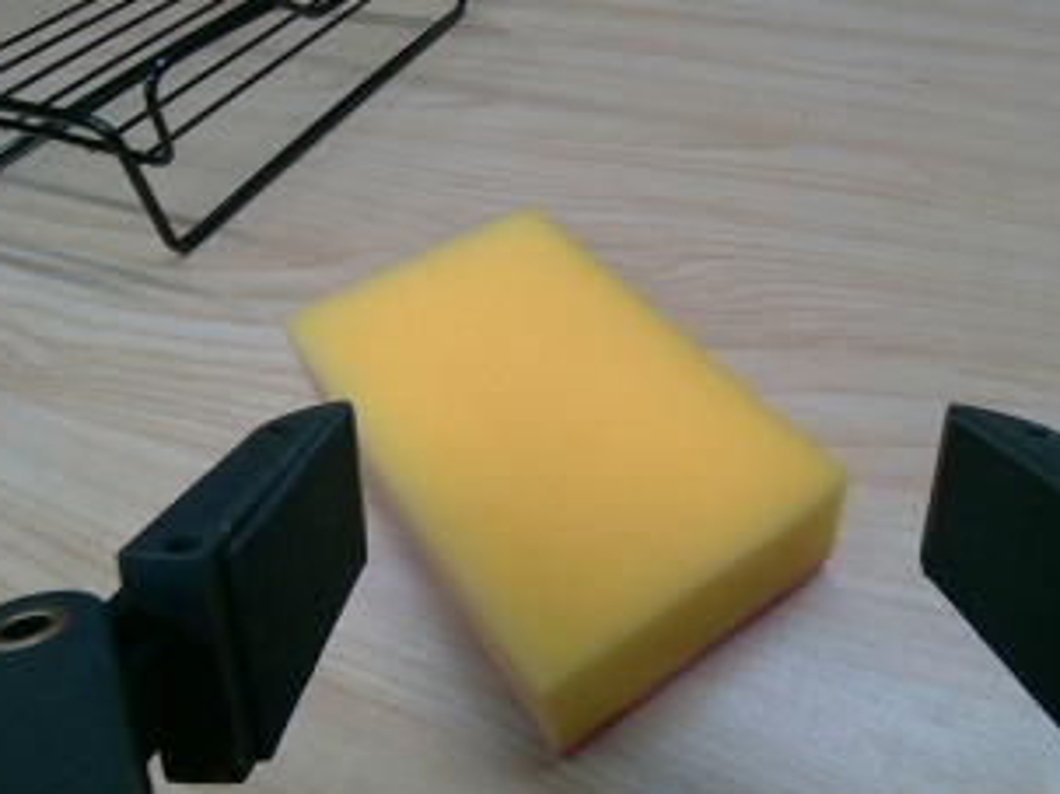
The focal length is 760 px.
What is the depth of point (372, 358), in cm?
15.9
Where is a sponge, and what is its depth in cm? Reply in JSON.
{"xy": [620, 501], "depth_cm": 13.4}
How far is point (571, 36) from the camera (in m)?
0.33
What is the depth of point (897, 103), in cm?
28.0
